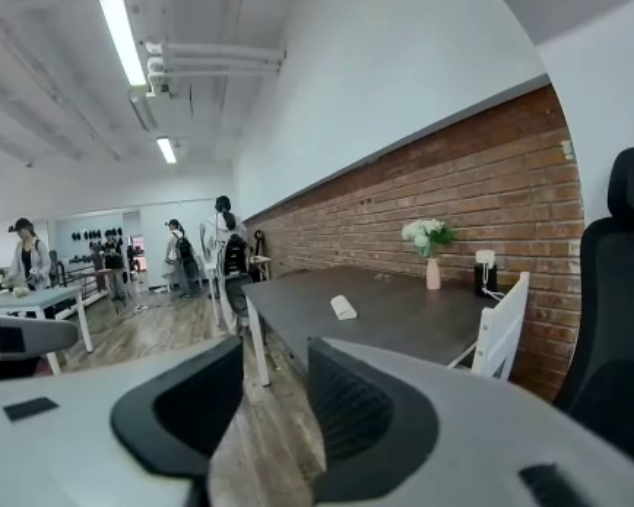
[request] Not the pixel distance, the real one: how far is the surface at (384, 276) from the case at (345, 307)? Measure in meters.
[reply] That's roughly 0.519 meters.
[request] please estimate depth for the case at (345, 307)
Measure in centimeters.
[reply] Estimated at 77.3 centimeters.
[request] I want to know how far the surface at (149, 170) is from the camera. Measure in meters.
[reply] Maybe 3.877 meters.
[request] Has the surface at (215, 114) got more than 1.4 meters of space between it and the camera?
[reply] Yes
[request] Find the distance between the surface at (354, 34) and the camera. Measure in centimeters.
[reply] Close to 90.2 centimeters.
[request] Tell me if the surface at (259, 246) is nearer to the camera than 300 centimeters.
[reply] No
